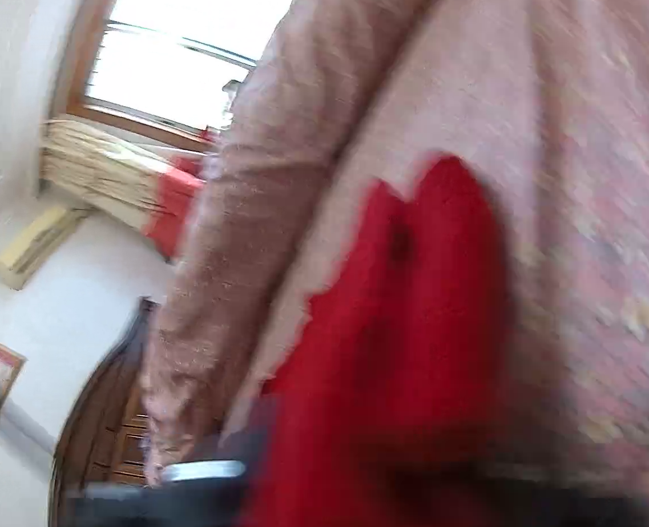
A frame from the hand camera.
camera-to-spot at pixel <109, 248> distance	7.7 ft
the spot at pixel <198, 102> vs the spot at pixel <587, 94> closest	The spot at pixel <587, 94>
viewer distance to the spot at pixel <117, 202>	8.1 ft
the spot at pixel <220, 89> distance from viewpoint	7.7 ft
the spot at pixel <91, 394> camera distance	4.7 ft
